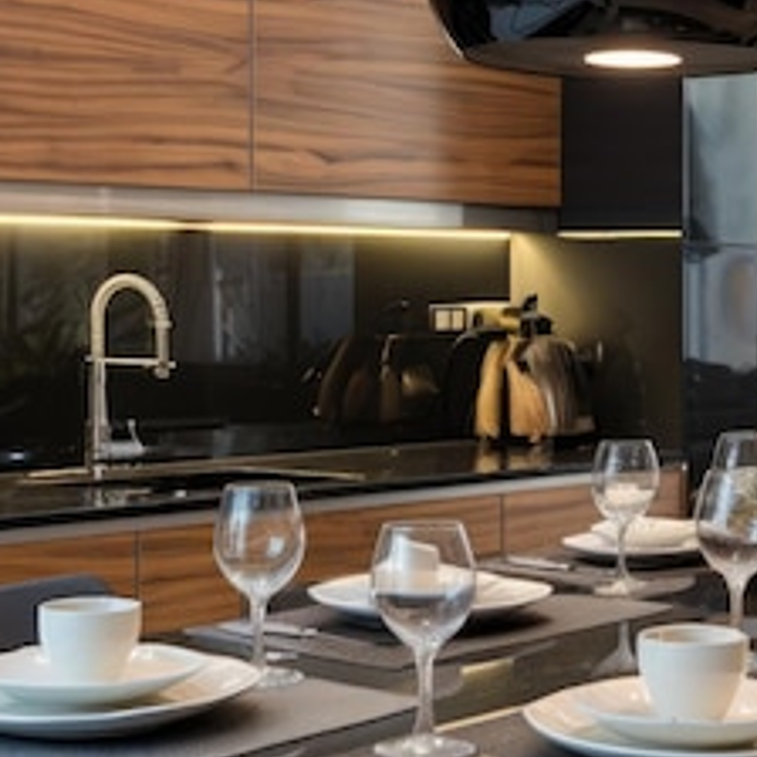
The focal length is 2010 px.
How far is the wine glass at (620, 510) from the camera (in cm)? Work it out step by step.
Opposite edges: (625, 440), (625, 597)
True span ≈ 18.4 cm
Apparent span = 597 - 440 = 157 px
Depth = focal length * true span / apparent span = 2010 * 18.4 / 157 = 235.6 cm
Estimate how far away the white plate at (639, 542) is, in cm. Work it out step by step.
Opposite edges: (562, 542), (696, 536)
True span ≈ 17.7 cm
Apparent span = sqrt((696 - 562)^2 + (542 - 536)^2) = 134 px
Depth = focal length * true span / apparent span = 2010 * 17.7 / 134 = 265.5 cm
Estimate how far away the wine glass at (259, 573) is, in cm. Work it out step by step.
Opposite edges: (261, 480), (261, 684)
True span ≈ 18.0 cm
Apparent span = 684 - 480 = 204 px
Depth = focal length * true span / apparent span = 2010 * 18.0 / 204 = 177.4 cm
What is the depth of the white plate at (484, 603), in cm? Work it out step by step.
Opposite edges: (308, 597), (552, 594)
True span ≈ 26.9 cm
Apparent span = sqrt((552 - 308)^2 + (597 - 594)^2) = 244 px
Depth = focal length * true span / apparent span = 2010 * 26.9 / 244 = 221.6 cm
